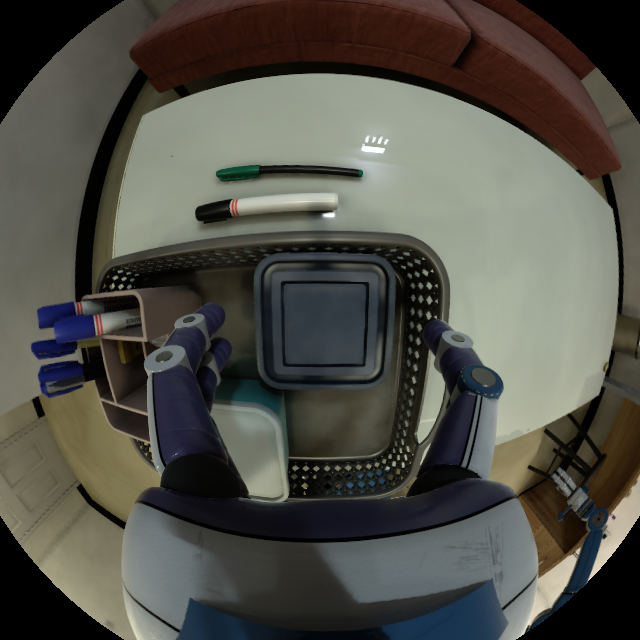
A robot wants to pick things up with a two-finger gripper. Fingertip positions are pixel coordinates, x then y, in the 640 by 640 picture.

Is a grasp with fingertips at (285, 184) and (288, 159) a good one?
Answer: Yes

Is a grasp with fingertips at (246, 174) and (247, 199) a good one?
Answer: No

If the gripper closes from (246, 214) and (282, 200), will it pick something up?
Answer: No

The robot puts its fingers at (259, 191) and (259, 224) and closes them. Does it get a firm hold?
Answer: Yes

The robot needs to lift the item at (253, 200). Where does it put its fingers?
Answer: [[264, 190], [264, 225]]

